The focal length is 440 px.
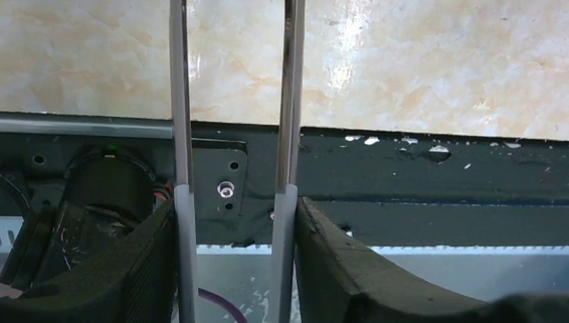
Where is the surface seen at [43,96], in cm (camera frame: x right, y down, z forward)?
(-16.2, -4.4, 27.4)

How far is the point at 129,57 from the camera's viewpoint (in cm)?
27.2

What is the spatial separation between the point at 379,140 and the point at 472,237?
161mm

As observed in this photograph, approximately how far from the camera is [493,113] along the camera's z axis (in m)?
0.358

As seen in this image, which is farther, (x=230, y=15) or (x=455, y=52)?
(x=455, y=52)

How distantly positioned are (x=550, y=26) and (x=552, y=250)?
0.253 m

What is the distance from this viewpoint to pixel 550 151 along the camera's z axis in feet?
1.290

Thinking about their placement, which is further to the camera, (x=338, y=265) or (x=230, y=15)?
(x=230, y=15)

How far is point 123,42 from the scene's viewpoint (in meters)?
0.265

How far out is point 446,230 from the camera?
422 mm

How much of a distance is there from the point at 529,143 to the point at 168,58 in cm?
30.3

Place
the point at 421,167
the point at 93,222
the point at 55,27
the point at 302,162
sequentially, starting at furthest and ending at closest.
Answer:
the point at 421,167 > the point at 302,162 > the point at 55,27 > the point at 93,222

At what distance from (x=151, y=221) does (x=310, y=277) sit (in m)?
0.046

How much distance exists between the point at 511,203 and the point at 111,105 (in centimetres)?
35.9

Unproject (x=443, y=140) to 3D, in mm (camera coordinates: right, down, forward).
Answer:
(127, -17, 365)

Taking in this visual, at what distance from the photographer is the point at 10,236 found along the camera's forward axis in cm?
33.1

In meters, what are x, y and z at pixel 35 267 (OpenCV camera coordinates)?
(-0.117, 0.050, 0.193)

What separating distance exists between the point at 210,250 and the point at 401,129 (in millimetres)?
190

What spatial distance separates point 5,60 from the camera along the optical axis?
10.06 inches

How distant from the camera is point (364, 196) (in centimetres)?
37.9

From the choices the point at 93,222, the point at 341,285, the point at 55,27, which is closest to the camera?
the point at 341,285

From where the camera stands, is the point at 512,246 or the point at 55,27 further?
the point at 512,246

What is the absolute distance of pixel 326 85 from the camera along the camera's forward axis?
31.3 cm
